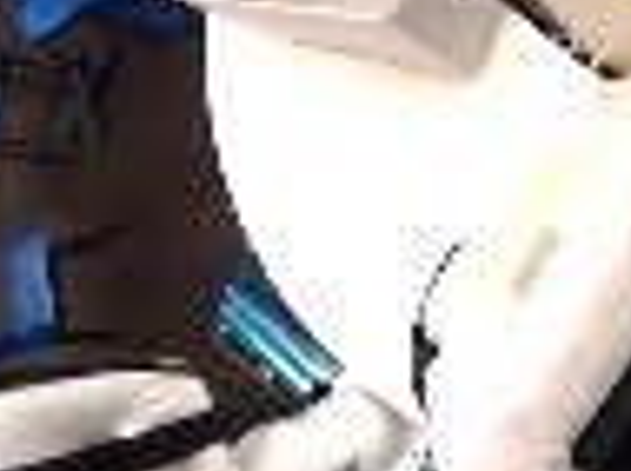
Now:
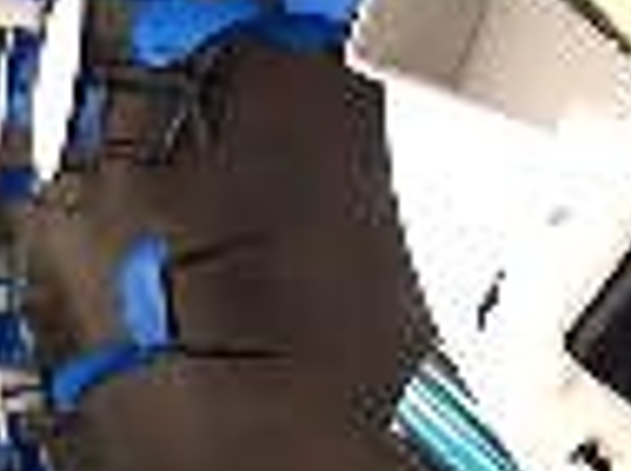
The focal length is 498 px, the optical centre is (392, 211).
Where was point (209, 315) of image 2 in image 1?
[97, 308]
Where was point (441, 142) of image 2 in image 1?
[242, 64]
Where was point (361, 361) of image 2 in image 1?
hidden
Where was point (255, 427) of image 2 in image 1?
hidden
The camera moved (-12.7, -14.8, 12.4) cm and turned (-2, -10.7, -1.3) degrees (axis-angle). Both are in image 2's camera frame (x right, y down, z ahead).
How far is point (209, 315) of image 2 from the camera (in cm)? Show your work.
In image 1: (97, 308)
Lens distortion: too large to triangulate
Estimated depth ≈ 249.1 cm
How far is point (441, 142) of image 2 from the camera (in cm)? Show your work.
In image 1: (242, 64)
Lens distortion: too large to triangulate
Estimated depth ≈ 53.0 cm
